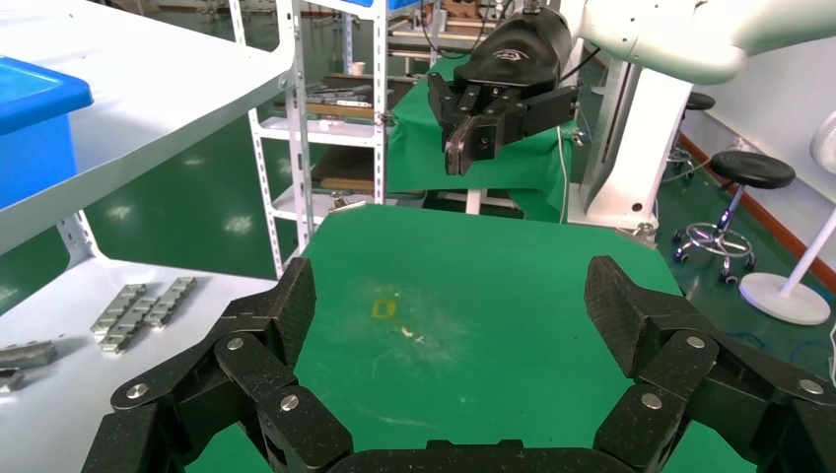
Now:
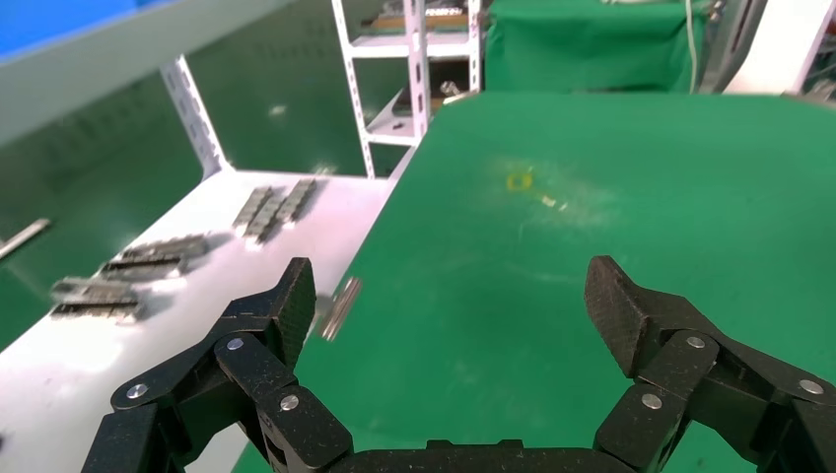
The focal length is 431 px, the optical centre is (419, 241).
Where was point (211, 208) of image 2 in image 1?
[69, 307]
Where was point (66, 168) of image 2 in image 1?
out of view
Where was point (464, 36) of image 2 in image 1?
[371, 130]
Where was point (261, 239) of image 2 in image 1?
[122, 347]
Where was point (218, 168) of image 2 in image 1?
[89, 256]
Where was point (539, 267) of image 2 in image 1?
[386, 407]
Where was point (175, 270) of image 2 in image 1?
[6, 385]
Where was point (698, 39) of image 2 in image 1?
[568, 158]
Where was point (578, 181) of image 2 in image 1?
[437, 311]
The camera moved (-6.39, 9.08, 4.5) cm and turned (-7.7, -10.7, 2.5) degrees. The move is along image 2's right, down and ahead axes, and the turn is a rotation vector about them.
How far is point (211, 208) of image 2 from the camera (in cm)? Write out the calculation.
Match in image 1: (69, 307)
Lens distortion: small
Corrected for the turn = (69, 307) rotated by (7.7, 10.7, -2.5) degrees = (191, 256)
Disparity in y = 256 - 208 = 48 px
Pixels from centre = 256 - 241 = 15 px
Depth = (focal length * move down - pixels from centre * move ahead) / disparity = (431 * 9.08 - 15 * 4.5) / 48 = (3913.48 - 67.5) / 48 = 3845.98 / 48 = 80.1 cm
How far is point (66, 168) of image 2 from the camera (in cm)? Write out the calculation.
Match in image 1: out of view, so can't triangulate
Depth ~ 214.4 cm
